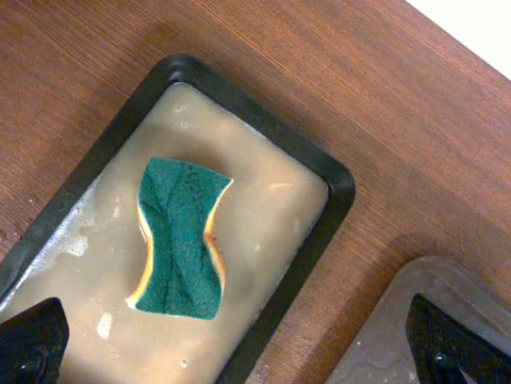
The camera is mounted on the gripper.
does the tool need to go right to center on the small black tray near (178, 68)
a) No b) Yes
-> a
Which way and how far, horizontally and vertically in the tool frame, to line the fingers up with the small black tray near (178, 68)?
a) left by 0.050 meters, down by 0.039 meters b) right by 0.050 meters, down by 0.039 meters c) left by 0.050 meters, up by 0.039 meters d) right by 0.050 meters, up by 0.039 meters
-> c
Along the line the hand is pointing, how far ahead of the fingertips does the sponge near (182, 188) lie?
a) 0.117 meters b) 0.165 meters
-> b
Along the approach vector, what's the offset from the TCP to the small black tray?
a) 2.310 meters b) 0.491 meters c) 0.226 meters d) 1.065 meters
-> c
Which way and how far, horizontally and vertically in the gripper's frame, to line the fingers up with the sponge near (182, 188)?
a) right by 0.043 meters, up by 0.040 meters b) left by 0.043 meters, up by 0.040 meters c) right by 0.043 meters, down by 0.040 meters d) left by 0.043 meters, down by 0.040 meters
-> d
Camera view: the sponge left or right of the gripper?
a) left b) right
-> a
